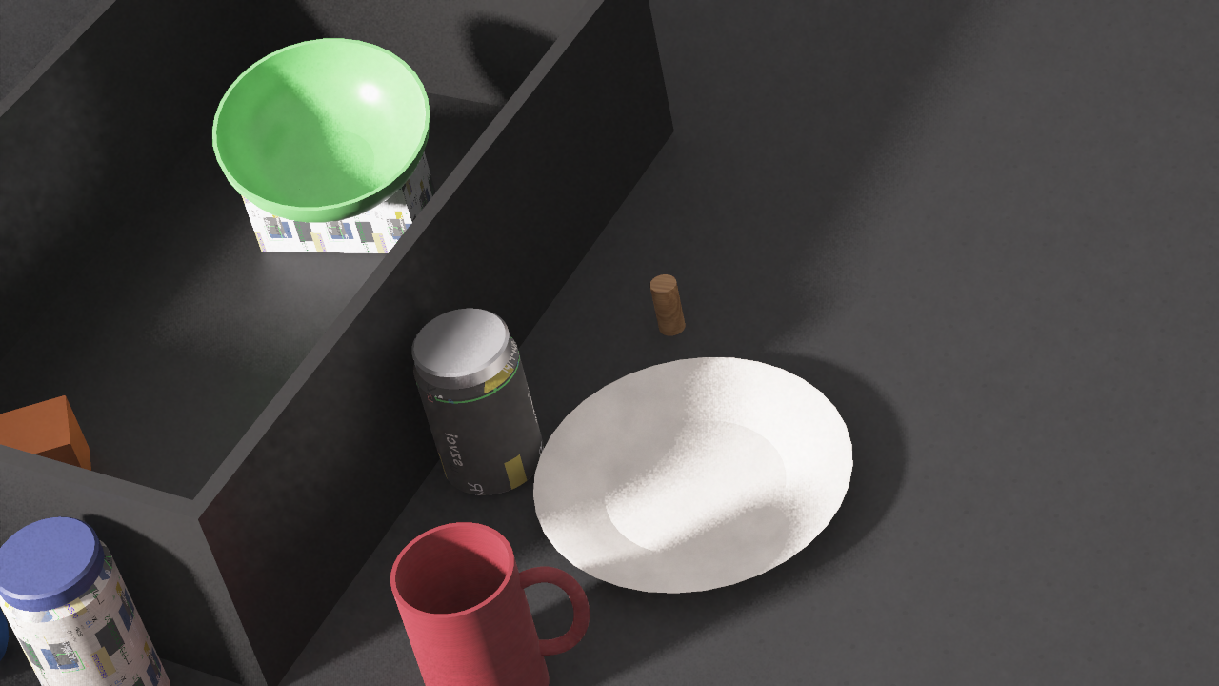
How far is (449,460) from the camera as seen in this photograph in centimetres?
167.9

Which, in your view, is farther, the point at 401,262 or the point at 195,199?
the point at 195,199

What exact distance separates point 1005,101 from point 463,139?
43.5 cm

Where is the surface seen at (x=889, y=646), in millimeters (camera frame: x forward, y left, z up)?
(1542, -176, -191)

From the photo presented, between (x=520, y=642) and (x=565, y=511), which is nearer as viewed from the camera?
(x=520, y=642)

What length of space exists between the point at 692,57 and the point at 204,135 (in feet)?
1.359

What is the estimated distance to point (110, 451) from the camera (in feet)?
5.881

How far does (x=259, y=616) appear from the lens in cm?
156.8

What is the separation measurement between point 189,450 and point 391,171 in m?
0.257

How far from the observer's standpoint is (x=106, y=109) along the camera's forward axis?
1.938m

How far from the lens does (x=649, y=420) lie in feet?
5.623

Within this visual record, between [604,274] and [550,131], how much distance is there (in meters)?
0.128

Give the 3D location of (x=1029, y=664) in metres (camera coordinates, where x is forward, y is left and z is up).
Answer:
(1.513, -0.259, -0.198)

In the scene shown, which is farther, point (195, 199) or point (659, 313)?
point (195, 199)

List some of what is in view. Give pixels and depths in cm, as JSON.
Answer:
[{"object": "plate", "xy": [692, 474], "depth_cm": 167.3}, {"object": "mug", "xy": [484, 630], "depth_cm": 148.2}]

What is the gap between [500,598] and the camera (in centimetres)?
147.8

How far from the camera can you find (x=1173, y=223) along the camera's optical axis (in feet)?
5.839

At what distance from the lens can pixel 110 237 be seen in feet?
6.485
